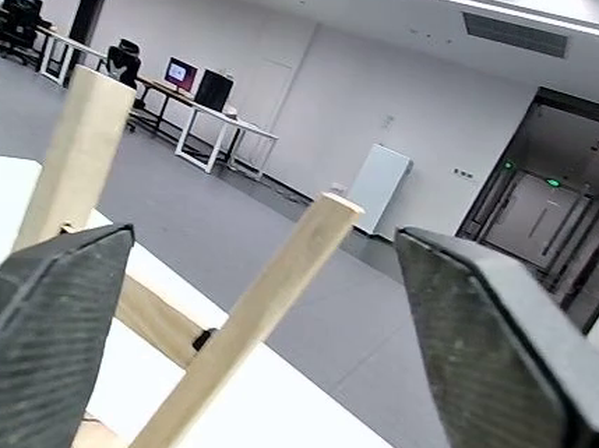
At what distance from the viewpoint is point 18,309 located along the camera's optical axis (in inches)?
2.34

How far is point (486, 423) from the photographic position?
0.070m

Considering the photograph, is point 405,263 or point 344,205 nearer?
point 405,263

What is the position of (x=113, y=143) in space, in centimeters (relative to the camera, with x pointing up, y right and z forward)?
(5.1, -11.6, 25.4)

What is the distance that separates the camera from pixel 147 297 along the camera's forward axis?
0.723ft

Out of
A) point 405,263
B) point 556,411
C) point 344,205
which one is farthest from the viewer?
point 344,205

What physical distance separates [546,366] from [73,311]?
0.074 metres

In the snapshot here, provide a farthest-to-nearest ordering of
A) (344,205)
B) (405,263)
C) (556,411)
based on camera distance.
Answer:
1. (344,205)
2. (405,263)
3. (556,411)

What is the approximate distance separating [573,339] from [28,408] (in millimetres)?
80

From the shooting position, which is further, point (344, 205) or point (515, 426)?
point (344, 205)

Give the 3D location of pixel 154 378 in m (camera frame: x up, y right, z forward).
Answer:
(-0.137, -0.129, 0.373)

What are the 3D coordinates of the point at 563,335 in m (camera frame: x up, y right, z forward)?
(-0.016, 0.037, 0.064)

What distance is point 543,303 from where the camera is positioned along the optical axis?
6.9 cm

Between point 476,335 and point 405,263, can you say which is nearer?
point 476,335

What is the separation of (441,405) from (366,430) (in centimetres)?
41.1

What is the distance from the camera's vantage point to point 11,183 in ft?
1.955

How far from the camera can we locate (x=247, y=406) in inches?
15.67

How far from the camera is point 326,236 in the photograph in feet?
0.650

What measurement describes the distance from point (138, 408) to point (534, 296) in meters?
0.339

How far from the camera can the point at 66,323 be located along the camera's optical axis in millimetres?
71

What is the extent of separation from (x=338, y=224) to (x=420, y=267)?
0.109 meters

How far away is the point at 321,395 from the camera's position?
1.541ft

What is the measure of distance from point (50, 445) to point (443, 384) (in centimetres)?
6.8
